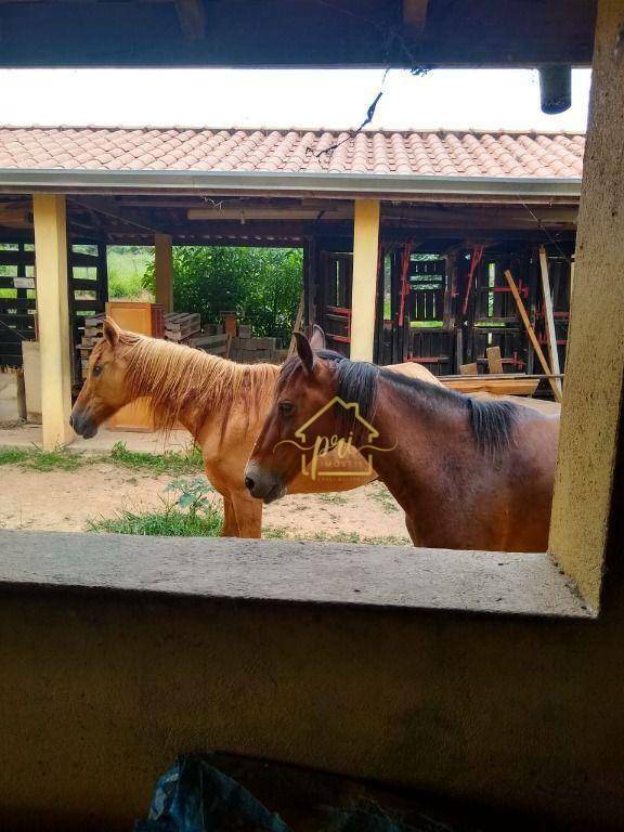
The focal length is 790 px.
Query: From this vantage point, how far off is the dark brown horse near (416, 450)? Answer in meters. Use a full sentence.
Result: The camera is separated from the dark brown horse near (416, 450) by 3.18 m.
Query: How far into the scene is the point at (238, 704), counting from the camera? Answer in meters. Use a full sentence.
Result: The photo places the point at (238, 704) at a depth of 2.30 m.
Query: Going by depth from the camera, is the light brown horse near (198, 407) the nearer one relative to the point at (619, 544)? (Y/N)
Result: N
Query: Could you work out the distance between the point at (216, 29) and the light brown horse near (198, 407)? Answer in meters. Use a full sentence.
Result: The distance from the point at (216, 29) to the light brown horse near (198, 407) is 2.06 m.
